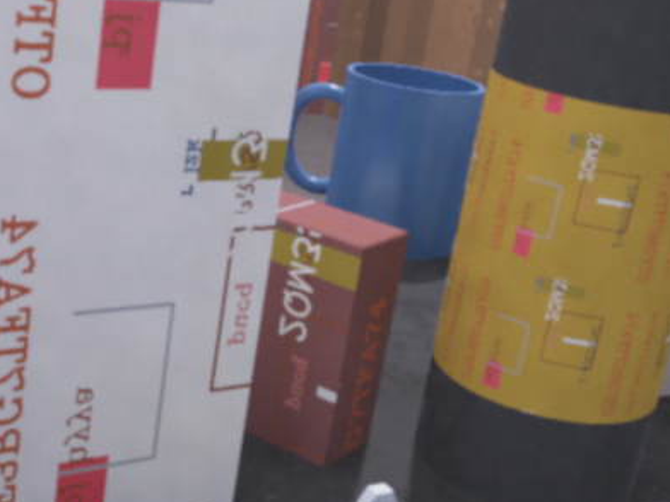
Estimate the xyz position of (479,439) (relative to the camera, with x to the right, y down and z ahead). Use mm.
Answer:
(54, 71, 455)

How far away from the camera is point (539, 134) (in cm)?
42.1

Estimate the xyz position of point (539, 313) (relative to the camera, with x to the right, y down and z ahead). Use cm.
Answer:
(7.2, 2.2, 43.3)

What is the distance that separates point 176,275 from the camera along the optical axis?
14.68 inches

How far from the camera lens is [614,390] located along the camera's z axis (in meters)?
0.442

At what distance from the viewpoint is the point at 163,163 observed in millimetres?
356

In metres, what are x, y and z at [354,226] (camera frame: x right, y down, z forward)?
(0.007, -0.009, 0.455)

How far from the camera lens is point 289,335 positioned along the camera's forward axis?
1.497 feet

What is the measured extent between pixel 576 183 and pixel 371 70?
360mm

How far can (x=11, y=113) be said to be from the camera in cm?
32.1

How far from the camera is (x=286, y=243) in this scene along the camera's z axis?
449mm

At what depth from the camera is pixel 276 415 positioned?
467 mm

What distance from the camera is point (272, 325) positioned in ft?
1.508
